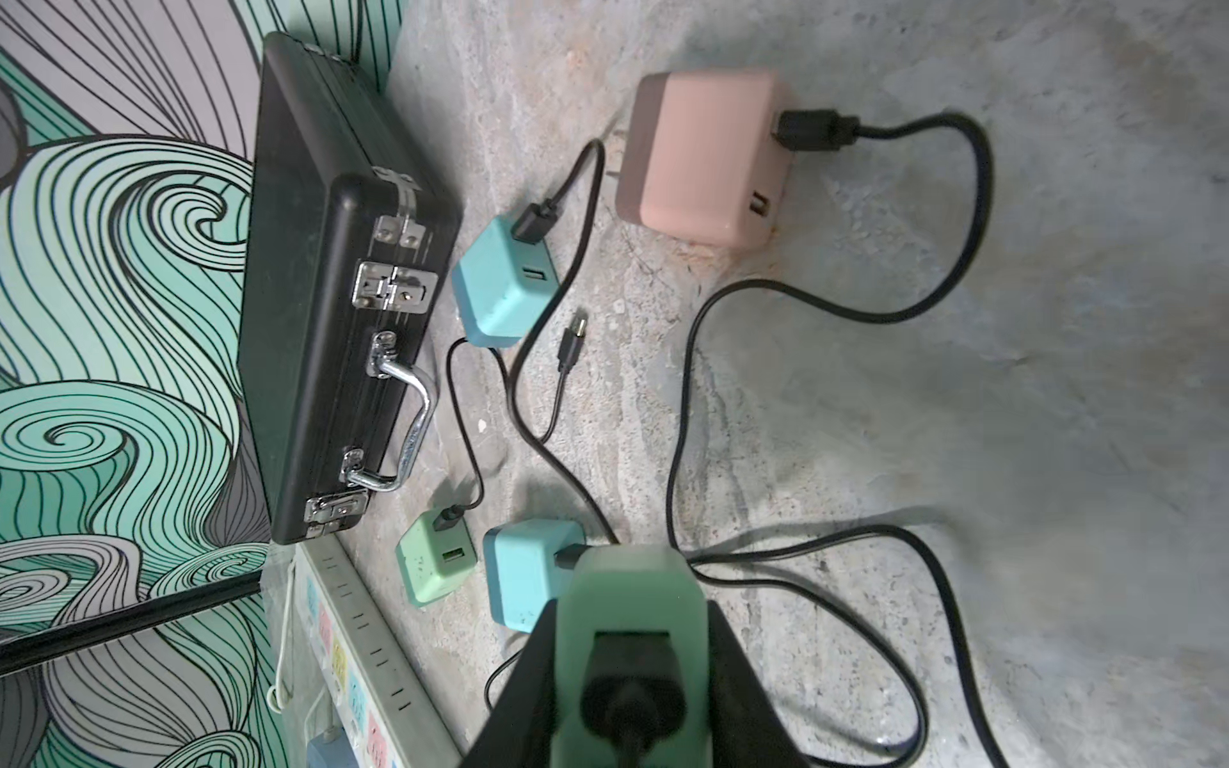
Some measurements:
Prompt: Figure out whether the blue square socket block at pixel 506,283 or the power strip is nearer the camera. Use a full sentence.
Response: Between the blue square socket block at pixel 506,283 and the power strip, the nearer to the camera turns out to be the blue square socket block.

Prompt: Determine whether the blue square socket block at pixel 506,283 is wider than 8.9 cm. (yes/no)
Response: No.

